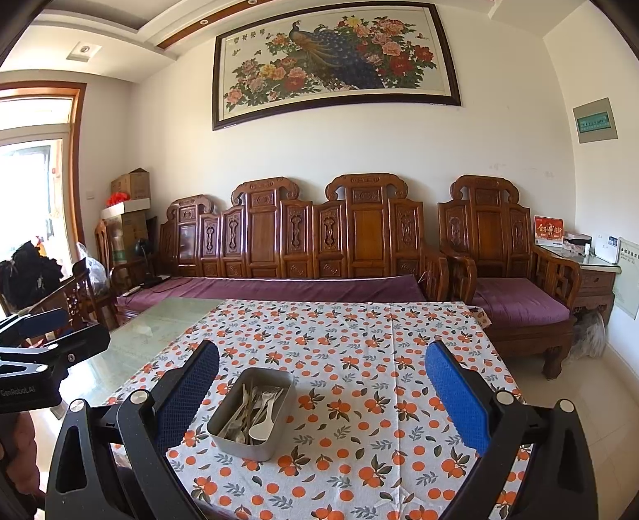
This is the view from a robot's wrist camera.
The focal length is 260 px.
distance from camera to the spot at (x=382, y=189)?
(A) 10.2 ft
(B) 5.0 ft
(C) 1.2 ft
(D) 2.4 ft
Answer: B
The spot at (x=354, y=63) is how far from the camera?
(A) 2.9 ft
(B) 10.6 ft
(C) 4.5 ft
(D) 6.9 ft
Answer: C
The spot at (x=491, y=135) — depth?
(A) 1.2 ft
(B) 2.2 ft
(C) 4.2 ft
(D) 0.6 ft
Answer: C
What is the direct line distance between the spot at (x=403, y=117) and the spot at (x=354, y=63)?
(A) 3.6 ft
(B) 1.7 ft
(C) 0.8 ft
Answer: B
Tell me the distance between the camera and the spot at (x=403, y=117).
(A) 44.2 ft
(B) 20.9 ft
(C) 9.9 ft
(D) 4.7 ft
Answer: D
